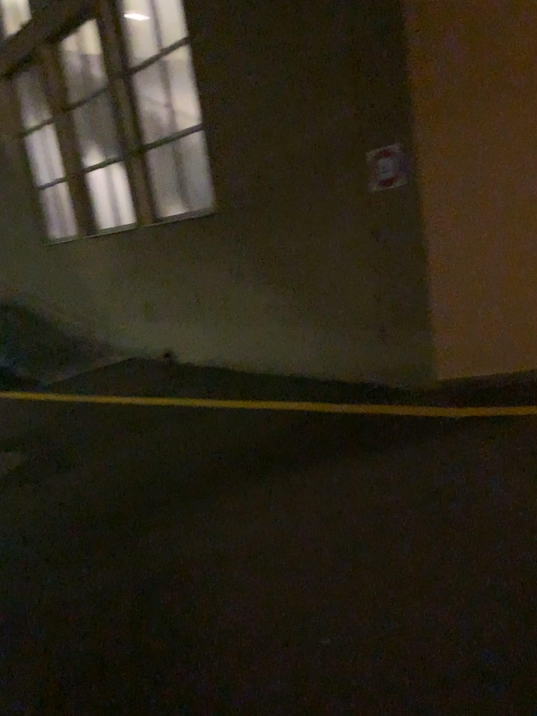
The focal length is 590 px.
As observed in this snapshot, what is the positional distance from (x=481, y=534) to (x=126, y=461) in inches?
104

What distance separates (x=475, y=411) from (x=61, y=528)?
287 cm

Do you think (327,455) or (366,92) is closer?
(327,455)

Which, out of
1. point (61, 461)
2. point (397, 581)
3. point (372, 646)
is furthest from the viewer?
point (61, 461)

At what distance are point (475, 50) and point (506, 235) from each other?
51.2 inches

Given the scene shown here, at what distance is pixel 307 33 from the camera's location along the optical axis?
447 centimetres

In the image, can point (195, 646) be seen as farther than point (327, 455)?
No

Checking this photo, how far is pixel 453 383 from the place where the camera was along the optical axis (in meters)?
4.59

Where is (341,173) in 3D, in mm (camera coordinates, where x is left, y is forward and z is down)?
(-570, 4559, -1362)

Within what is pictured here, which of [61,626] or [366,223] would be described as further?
[366,223]

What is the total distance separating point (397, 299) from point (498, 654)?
9.60 ft

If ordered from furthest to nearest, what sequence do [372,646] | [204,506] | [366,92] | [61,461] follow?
1. [61,461]
2. [366,92]
3. [204,506]
4. [372,646]

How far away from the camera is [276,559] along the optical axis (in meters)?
2.78

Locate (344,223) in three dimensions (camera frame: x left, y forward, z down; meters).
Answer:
(-0.60, 4.66, -1.00)

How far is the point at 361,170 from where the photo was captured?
4.43 metres

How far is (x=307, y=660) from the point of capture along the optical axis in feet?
6.90

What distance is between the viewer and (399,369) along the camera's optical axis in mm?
4672

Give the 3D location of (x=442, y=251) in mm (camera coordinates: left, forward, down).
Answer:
(-1306, 4422, -736)

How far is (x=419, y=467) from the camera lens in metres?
3.48

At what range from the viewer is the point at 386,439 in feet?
13.1

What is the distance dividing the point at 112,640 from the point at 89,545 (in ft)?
2.92

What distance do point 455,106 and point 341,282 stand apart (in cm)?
152

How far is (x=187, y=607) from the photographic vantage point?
2525 mm
